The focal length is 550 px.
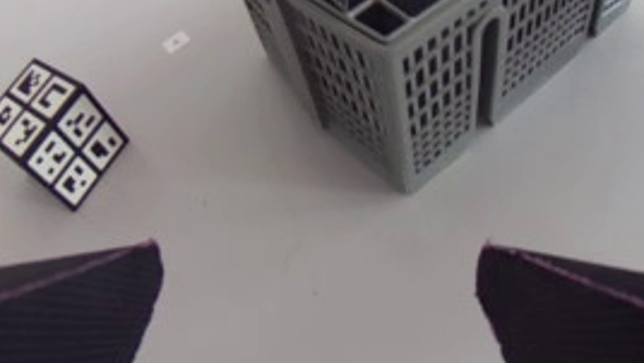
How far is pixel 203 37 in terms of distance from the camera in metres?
0.368

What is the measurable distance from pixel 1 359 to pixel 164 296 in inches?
9.06

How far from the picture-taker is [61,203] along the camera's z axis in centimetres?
32.3

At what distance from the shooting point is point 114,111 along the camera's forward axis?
13.85 inches

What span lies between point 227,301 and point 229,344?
0.076ft

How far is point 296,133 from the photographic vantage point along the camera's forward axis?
0.314 meters

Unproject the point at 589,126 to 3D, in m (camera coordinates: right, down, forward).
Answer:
(0.150, -0.028, 0.278)

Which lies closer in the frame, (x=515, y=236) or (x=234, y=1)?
(x=515, y=236)

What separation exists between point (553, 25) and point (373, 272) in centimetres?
15.5

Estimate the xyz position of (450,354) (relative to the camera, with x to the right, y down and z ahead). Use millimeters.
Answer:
(59, 81, 239)

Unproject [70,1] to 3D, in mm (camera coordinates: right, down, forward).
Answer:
(-225, -156, 429)

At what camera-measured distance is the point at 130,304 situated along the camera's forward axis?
0.093m

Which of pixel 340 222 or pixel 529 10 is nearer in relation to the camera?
pixel 529 10

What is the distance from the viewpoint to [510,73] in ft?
0.851

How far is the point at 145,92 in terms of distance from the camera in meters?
0.354

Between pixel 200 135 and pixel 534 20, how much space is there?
20.3 cm

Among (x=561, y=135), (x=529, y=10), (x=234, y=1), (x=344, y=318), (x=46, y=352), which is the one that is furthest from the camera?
(x=234, y=1)

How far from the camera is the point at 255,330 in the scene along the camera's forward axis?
0.862ft

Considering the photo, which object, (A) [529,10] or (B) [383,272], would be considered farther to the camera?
(B) [383,272]

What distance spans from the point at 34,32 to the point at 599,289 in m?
0.478

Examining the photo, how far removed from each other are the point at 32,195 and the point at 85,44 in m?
0.135

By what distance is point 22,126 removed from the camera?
0.279 meters

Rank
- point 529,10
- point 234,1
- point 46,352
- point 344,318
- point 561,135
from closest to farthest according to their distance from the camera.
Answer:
point 46,352 < point 529,10 < point 344,318 < point 561,135 < point 234,1
